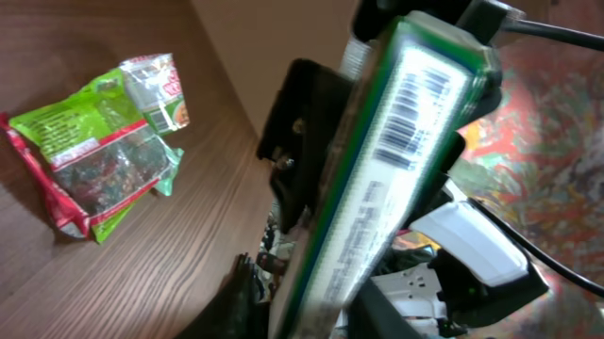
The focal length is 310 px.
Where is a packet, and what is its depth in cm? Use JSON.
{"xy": [109, 158], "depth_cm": 35.4}
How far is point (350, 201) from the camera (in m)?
0.063
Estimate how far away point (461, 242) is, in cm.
31.5
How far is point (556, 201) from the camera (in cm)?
266.8
